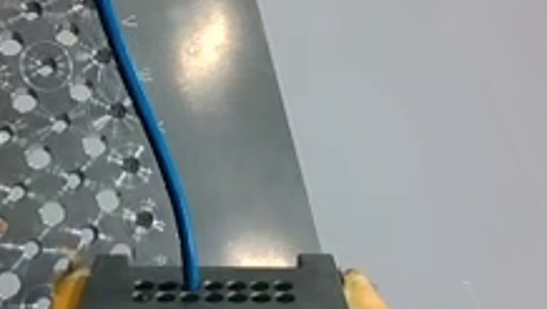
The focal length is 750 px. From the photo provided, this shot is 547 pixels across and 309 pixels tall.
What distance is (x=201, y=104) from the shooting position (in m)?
0.274

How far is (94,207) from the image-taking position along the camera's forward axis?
0.256 m

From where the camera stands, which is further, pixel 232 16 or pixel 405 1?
pixel 405 1

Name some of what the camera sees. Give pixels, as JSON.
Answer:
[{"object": "blue cable", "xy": [151, 126]}]

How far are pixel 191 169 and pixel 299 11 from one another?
3.16 inches

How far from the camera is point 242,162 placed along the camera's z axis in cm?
27.6

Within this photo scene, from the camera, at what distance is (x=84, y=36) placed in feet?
0.866

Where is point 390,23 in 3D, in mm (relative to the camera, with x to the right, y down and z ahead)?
(47, -53, 316)

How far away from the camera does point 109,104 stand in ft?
0.864

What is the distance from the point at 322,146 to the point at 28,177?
11.3cm

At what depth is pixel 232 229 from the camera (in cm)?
27.1

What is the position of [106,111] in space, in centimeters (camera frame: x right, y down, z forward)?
(-5.9, -1.5, 26.3)

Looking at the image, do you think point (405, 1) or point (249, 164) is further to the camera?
point (405, 1)

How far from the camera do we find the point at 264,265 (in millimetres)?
274

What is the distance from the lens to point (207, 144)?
0.273 metres

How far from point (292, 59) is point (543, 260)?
13.5cm

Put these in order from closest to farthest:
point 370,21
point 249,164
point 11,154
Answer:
point 11,154, point 249,164, point 370,21
